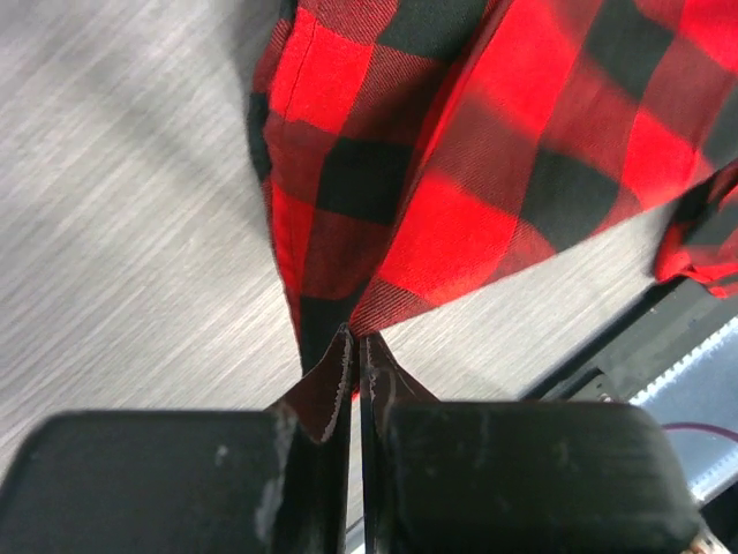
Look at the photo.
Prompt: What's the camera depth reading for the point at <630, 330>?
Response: 372 mm.

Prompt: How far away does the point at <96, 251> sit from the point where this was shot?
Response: 184 mm.

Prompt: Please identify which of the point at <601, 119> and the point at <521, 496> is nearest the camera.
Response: The point at <521, 496>.

